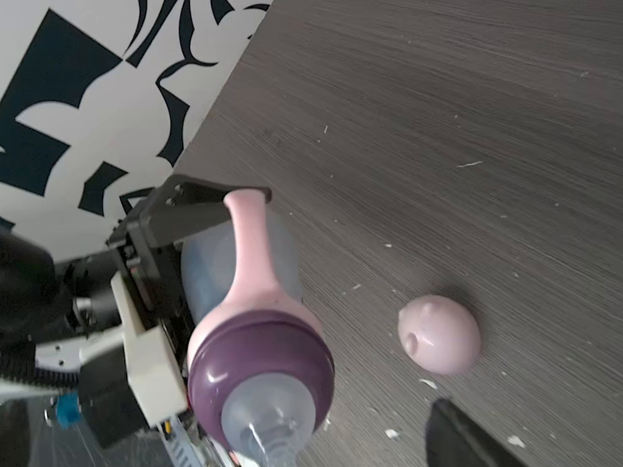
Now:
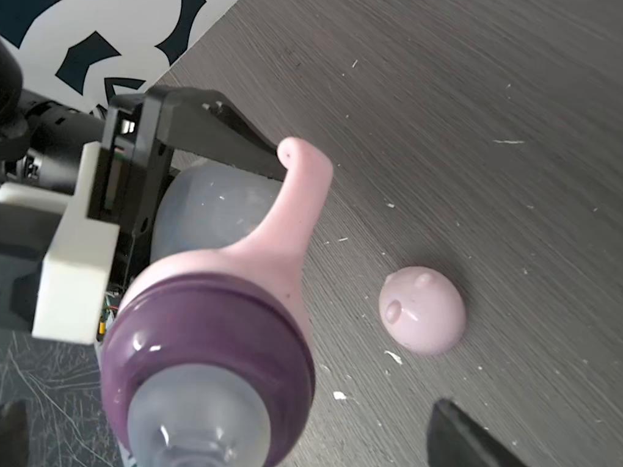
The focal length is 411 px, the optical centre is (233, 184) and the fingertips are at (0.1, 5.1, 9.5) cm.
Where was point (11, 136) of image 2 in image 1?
[59, 299]
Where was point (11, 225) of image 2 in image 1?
[99, 373]
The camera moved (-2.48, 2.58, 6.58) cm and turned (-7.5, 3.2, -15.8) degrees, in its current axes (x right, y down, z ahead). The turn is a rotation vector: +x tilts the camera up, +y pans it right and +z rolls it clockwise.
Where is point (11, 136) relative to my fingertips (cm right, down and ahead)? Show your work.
Same point in image 1: (59, 299)
Lens distortion: small, but non-square pixels can throw off triangulation
Estimated depth ≈ 20.5 cm
Right of the camera ≈ -11.1 cm
Down from the camera ≈ -2.2 cm
From the fingertips = (right, down, depth) - fingertips = (-11.1, -2.2, 20.5) - (0.1, 5.1, 9.5) = (-11.2, -7.3, 11.0) cm
Is that point where the fingertips would close? no
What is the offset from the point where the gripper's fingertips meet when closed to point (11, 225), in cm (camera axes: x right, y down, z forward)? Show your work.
Same point in image 1: (99, 373)
Lens distortion: small, but non-square pixels can throw off triangulation
Estimated depth ≈ 13.8 cm
Right of the camera = (x - centre x) · depth / focal length = (11 - 233) · 13.8 / 411 = -7.5 cm
Down from the camera = (y - centre y) · depth / focal length = (225 - 184) · 13.8 / 411 = 1.4 cm
From the fingertips = (right, down, depth) - fingertips = (-7.5, 1.4, 13.8) - (0.1, 5.1, 9.5) = (-7.6, -3.7, 4.3) cm
Is that point where the fingertips would close? no
